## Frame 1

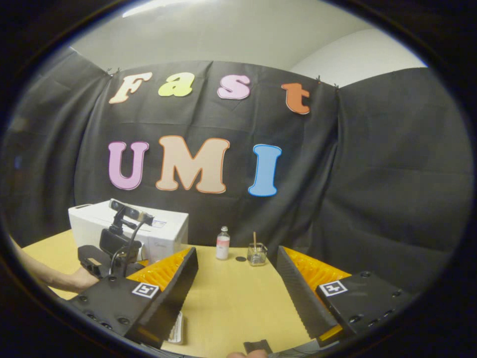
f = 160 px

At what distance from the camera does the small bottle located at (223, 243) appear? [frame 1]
677 mm
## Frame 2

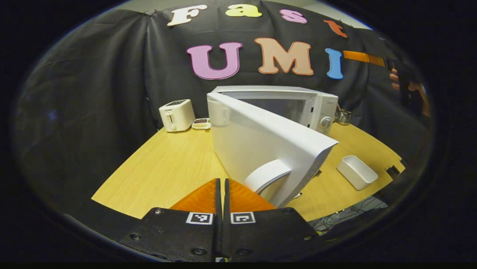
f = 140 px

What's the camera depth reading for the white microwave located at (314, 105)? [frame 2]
394 mm
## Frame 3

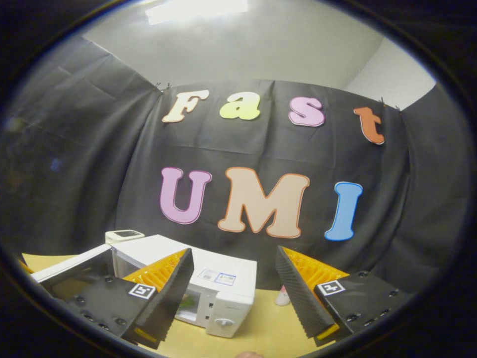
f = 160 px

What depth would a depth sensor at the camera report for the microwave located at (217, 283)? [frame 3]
306 mm
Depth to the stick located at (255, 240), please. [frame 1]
718 mm
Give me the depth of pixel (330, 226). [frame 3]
583 mm
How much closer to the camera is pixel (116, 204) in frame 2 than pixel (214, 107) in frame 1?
566 mm
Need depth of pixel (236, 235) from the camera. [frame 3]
651 mm
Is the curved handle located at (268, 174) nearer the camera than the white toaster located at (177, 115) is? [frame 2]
yes
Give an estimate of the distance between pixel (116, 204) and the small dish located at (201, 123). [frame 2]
554 mm
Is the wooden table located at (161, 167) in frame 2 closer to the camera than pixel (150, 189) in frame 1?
yes
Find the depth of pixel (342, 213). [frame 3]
577 mm
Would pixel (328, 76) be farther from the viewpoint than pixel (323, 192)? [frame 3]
yes
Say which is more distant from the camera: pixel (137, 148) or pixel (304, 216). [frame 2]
pixel (137, 148)
